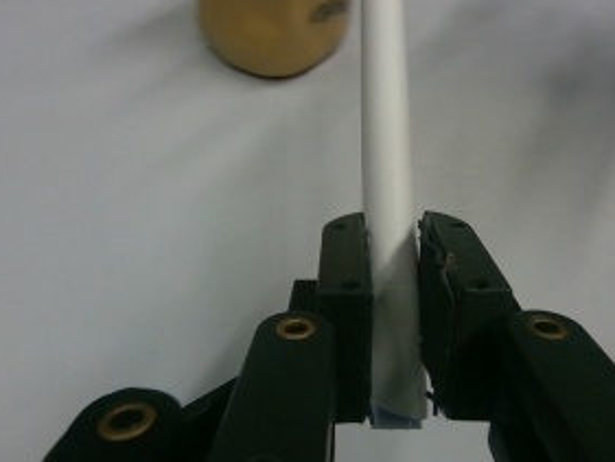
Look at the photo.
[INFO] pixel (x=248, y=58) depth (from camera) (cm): 23.8
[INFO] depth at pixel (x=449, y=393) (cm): 7.5
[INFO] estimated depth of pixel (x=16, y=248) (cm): 18.1
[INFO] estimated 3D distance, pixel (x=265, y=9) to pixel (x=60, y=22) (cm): 12.5
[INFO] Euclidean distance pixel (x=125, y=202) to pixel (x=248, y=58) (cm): 9.5
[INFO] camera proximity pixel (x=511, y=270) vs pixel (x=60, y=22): pixel (x=511, y=270)
